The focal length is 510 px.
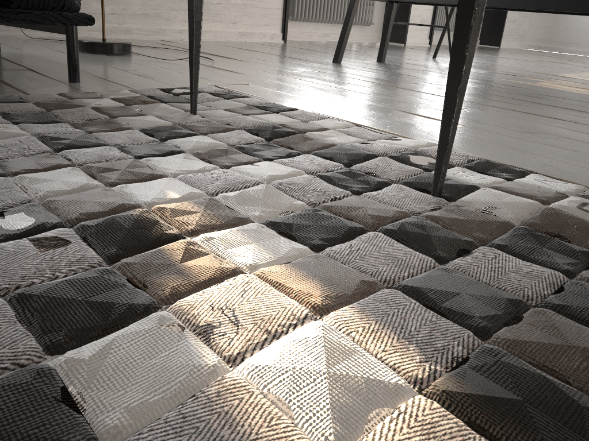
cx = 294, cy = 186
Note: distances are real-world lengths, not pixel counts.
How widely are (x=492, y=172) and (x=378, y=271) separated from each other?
1.71ft

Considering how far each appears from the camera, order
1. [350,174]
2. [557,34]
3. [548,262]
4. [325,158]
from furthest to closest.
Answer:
[557,34] → [325,158] → [350,174] → [548,262]

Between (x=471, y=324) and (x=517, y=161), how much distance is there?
30.5 inches

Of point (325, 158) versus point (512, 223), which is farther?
point (325, 158)

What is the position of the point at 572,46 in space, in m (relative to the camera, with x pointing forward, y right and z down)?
(7.24, 3.95, -1.98)

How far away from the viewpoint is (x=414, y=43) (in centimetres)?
567

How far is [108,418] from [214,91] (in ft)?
4.39

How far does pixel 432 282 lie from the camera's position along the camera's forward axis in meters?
0.54

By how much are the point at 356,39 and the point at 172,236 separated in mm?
5156

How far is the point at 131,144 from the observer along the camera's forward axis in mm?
985

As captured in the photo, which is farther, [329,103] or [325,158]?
[329,103]

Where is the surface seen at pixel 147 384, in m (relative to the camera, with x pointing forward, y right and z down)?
(0.37, -0.11, 0.15)

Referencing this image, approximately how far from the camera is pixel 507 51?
20.8 feet

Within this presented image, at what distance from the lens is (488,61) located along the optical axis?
4.23 m

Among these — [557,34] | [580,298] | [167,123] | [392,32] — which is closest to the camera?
[580,298]

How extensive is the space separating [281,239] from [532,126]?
1.26 metres

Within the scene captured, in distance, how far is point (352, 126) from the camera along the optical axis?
4.17ft

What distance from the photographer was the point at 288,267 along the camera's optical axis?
0.54 meters

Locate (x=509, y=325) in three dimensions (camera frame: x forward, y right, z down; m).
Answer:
(0.48, 0.20, 0.13)

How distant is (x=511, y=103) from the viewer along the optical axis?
79.7 inches

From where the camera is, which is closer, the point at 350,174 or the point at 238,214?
the point at 238,214

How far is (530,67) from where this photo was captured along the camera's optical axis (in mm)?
4003

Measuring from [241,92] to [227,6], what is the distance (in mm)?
2404
